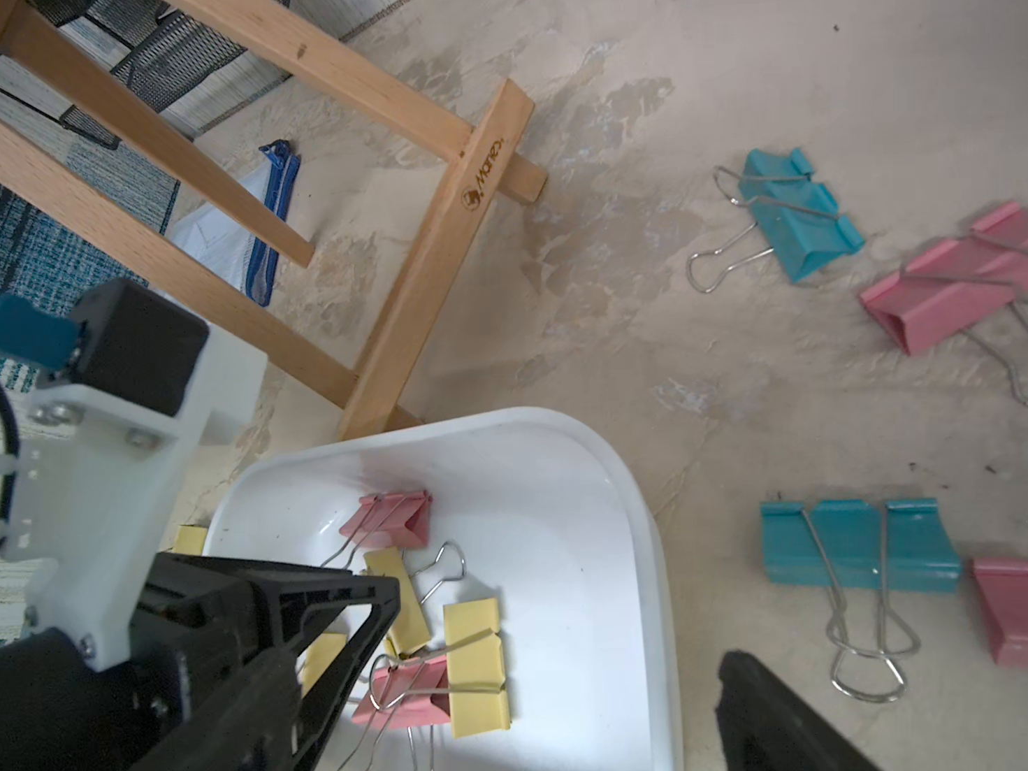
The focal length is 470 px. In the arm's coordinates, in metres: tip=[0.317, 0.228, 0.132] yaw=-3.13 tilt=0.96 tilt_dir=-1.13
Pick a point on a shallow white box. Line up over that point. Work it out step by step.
Shallow white box: pixel (657, 581)
Spot straight below the gripper: (659, 650)
Gap right in the image ≈ 0.018 m
Gap up in the image ≈ 0.022 m
Image right, in the arm's axes = (cos(yaw), sin(yaw)) = (cos(-3.13), sin(-3.13)) = (-1.000, -0.012)
Image up, in the arm's axes = (-sin(yaw), cos(yaw)) = (0.012, -1.000)
Move = gap right * image right + gap up * image up = 0.018 * (-1.000, -0.012) + 0.022 * (0.012, -1.000) = (-0.018, -0.022) m
New position = tip + move = (0.317, 0.228) + (-0.018, -0.022) = (0.299, 0.206) m
Length of the move = sqrt((-0.018)^2 + (-0.022)^2) = 0.028 m
Lined up before moving (within 0.02 m)? 0.028 >= 0.02, so no
